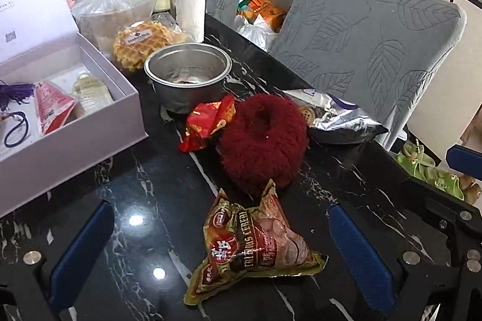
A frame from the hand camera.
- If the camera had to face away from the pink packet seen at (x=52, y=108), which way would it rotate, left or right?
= right
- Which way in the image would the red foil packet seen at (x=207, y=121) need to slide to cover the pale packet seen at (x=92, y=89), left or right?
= left
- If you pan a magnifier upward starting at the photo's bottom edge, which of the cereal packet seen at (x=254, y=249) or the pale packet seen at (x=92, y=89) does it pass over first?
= the cereal packet
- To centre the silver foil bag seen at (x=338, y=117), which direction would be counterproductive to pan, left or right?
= left
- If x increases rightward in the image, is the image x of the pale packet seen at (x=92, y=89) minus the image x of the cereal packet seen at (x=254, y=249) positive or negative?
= negative
